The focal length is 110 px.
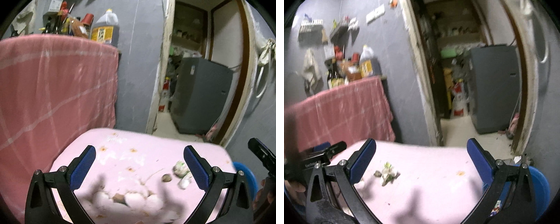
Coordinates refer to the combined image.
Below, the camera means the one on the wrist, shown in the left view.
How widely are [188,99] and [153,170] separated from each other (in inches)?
36.33

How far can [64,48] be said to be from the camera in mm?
131

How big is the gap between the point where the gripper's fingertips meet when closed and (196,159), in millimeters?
74

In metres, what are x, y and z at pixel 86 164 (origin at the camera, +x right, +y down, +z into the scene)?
(-0.047, 0.044, 0.081)

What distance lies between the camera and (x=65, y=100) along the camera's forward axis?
0.604 ft

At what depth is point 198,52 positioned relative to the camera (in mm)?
1374

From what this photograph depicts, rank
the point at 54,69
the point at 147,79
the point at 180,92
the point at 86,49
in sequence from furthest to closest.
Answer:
the point at 180,92 > the point at 147,79 > the point at 86,49 > the point at 54,69

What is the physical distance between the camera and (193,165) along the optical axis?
79 millimetres

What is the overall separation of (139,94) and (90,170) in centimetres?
49.1

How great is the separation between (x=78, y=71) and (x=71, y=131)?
5.97 inches

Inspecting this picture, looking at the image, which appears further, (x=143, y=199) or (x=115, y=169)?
(x=115, y=169)

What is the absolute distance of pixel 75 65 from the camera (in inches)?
7.25

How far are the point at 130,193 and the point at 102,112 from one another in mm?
325

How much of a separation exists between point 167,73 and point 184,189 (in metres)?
1.54

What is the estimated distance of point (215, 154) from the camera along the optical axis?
22.9 centimetres

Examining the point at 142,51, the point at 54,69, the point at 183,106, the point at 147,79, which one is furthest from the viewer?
the point at 183,106

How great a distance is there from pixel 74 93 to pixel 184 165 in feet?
0.96

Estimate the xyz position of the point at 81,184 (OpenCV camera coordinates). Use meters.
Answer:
(-0.096, 0.117, 0.133)

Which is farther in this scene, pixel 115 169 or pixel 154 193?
pixel 115 169

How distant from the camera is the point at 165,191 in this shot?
0.499 feet

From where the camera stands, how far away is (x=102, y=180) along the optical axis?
15.2cm

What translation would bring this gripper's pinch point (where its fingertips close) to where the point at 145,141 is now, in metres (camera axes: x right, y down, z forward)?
(0.018, 0.030, 0.132)

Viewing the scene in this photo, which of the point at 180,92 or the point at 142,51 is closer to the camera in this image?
the point at 142,51

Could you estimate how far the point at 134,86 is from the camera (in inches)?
22.45

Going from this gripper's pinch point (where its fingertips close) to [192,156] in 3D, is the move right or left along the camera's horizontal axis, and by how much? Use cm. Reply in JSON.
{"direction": "right", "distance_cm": 5.0}

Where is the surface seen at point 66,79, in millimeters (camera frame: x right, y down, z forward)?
(-147, -75, 170)

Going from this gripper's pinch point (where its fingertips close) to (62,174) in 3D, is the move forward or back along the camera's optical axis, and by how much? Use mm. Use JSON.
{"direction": "back", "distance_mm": 77}
